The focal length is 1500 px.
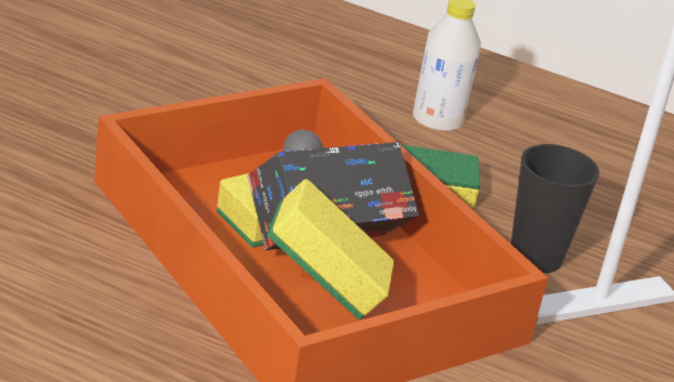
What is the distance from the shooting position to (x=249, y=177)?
1413mm

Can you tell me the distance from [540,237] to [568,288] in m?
0.059

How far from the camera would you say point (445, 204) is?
143.0 centimetres

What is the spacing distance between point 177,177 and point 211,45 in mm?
301

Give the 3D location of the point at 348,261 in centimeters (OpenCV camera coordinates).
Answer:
(1.0, 6.0, 129.2)

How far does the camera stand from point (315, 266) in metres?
1.297

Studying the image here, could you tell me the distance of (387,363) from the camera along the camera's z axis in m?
1.275

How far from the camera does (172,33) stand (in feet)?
5.872

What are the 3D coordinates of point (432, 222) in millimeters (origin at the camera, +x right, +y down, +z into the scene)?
(93, 30, 1453)

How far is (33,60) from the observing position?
66.33 inches

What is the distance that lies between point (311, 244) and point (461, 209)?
18.7 centimetres

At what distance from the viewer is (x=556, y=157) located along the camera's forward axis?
1474 mm

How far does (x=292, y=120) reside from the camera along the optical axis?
1.583 meters

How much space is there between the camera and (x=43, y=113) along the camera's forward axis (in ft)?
5.227

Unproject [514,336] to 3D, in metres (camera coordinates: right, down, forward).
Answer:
(0.160, 0.131, 1.355)
